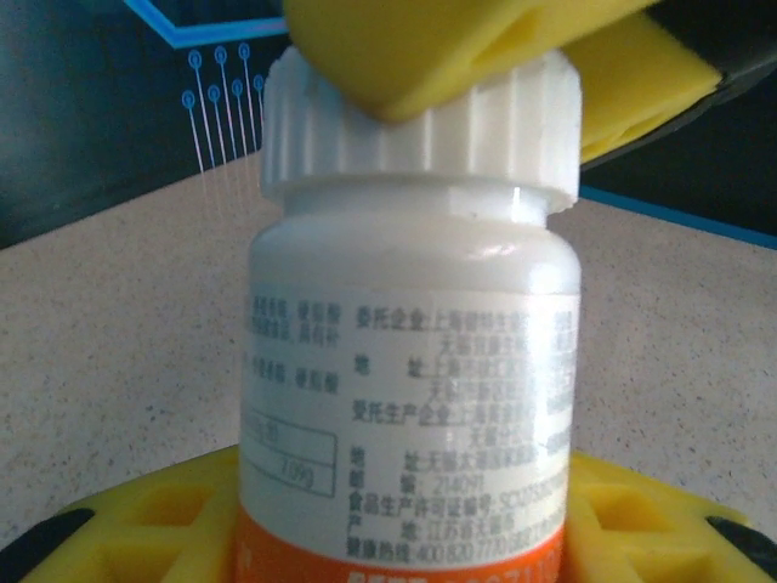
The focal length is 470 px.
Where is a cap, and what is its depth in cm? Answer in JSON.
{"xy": [511, 130], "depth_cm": 4.9}
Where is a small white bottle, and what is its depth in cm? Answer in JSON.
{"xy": [414, 296], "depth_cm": 4.8}
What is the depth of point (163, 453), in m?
0.264
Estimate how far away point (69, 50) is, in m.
0.412
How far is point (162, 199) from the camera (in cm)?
51.3
